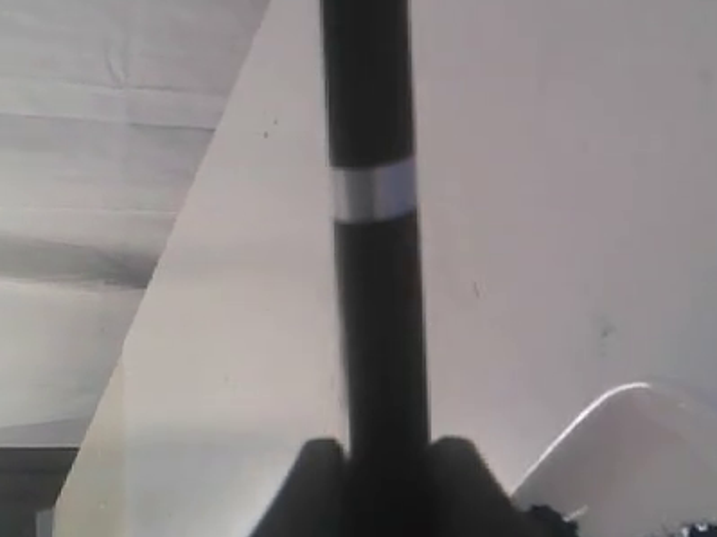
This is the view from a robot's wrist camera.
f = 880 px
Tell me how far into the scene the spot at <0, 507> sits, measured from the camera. 326.1 centimetres
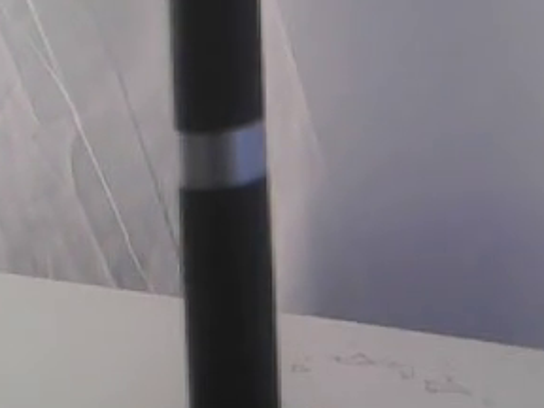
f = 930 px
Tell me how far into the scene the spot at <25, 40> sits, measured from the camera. 66.7 centimetres
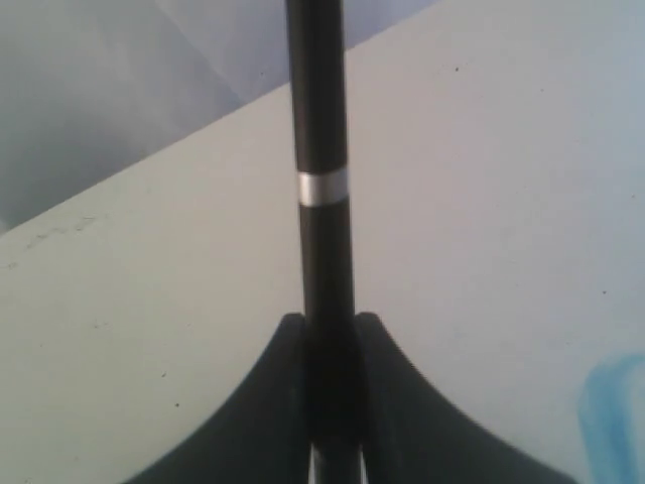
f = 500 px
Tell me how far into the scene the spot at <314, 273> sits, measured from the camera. 9.5 centimetres
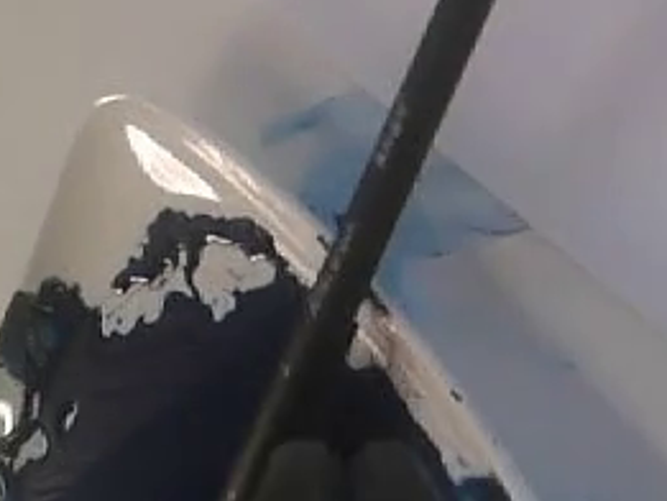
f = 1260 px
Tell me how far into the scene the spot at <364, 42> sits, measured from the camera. 31.9 centimetres
